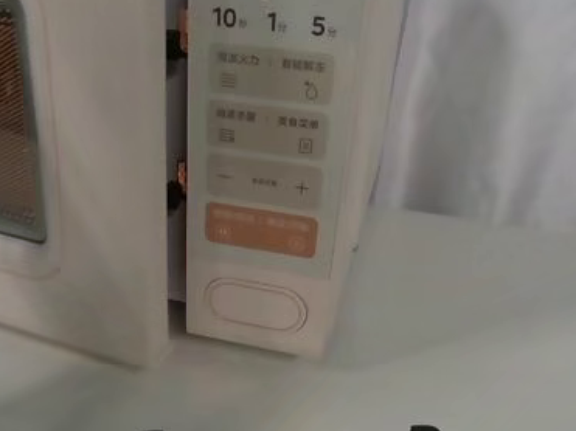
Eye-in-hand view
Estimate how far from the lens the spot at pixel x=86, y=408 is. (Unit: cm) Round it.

31 centimeters

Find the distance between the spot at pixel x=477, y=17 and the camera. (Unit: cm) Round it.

58 centimeters

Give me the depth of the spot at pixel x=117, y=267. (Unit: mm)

306 millimeters

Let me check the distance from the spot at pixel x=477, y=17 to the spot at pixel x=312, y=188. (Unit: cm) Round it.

37 centimeters

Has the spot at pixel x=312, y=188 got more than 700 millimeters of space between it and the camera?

No

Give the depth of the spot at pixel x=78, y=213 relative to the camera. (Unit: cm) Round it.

30 centimeters

